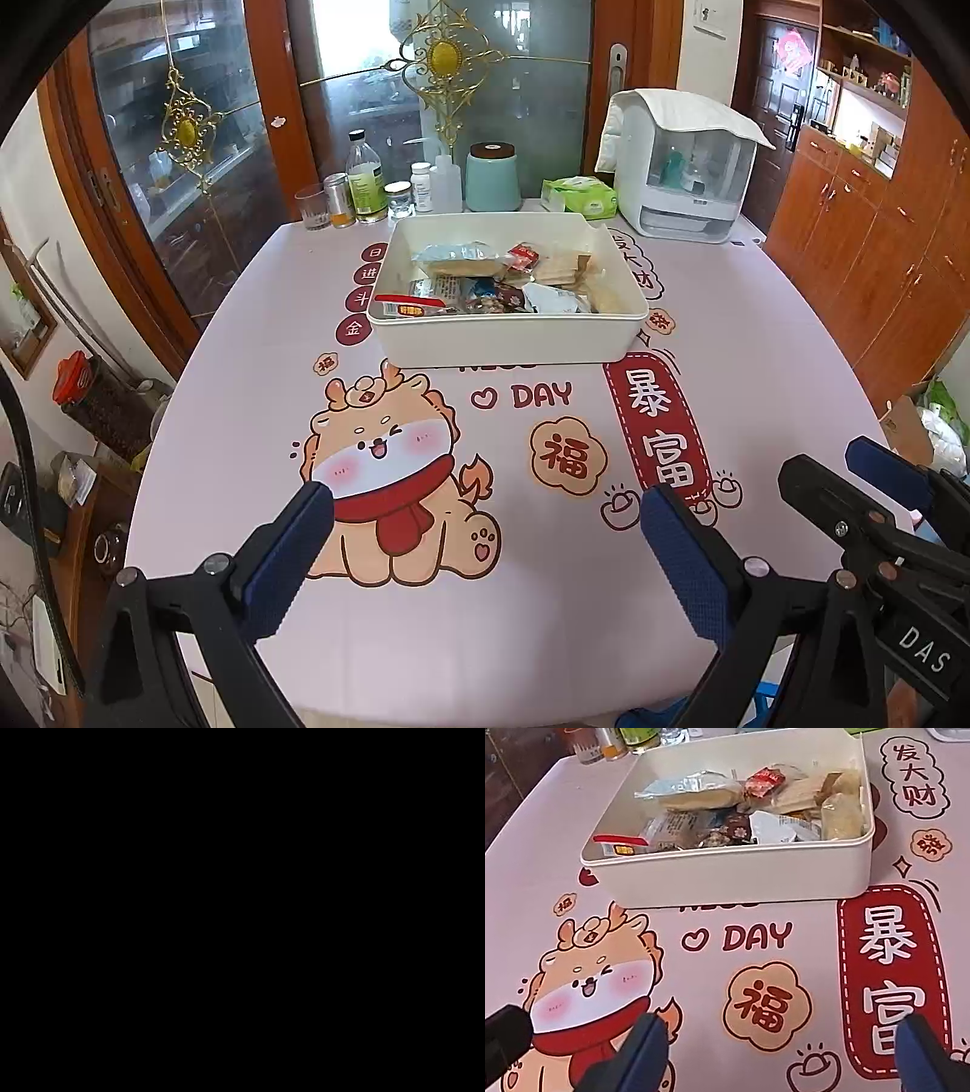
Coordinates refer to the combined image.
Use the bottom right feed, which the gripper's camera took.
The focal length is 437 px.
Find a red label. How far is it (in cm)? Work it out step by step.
Position in the image: (893, 978)
Edge pixels: (840, 987), (945, 976)
Span in pixels = √((945 − 840)² + (987 − 976)²) = 106 px
Actual span ≈ 9.7 cm
Distance = focal length × actual span / span in pixels = 437 × 9.7 / 106 = 40.0 cm
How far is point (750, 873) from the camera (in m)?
0.430
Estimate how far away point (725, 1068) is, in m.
0.354
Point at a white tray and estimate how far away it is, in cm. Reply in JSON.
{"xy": [736, 871], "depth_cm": 42.9}
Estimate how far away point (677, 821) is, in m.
0.515
